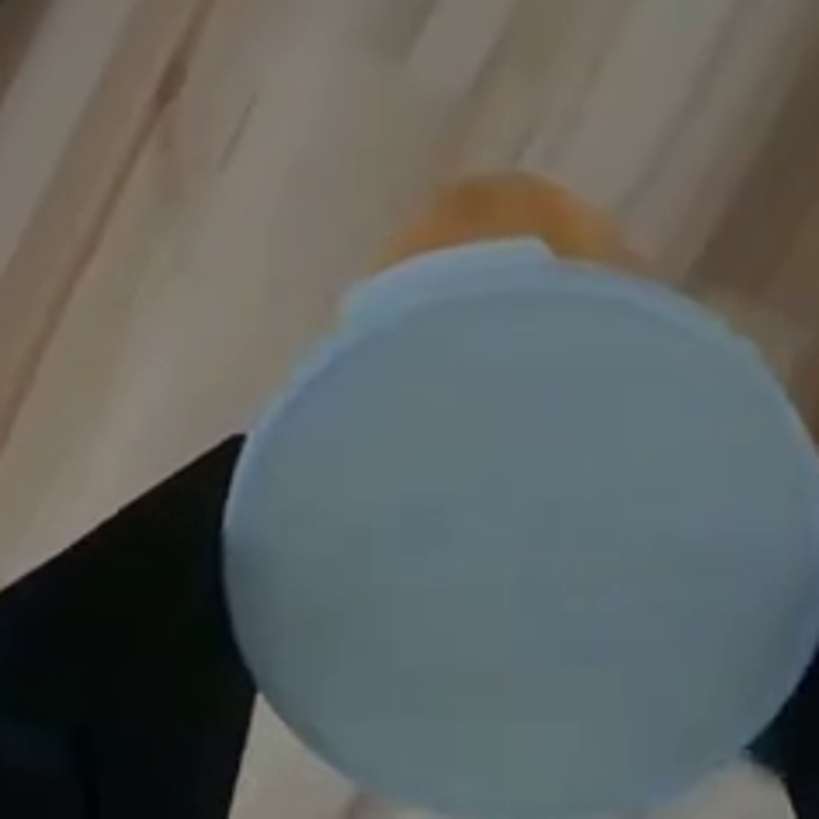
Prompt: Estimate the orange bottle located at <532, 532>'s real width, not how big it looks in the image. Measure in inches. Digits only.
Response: 1.7

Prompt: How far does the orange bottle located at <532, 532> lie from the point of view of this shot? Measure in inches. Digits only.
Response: 3.3

